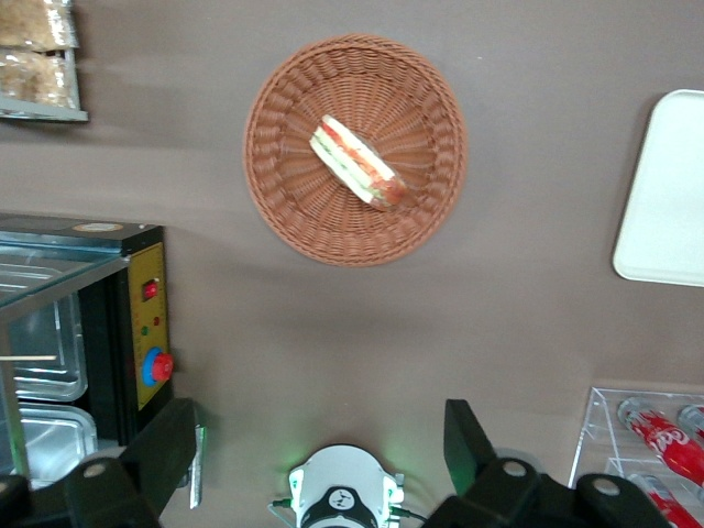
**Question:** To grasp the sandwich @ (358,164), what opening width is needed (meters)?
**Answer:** roughly 0.05 m

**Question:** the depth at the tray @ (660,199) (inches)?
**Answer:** roughly 24 in

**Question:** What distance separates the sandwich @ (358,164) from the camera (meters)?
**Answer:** roughly 0.51 m

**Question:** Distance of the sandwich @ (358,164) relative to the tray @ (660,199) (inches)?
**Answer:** roughly 18 in

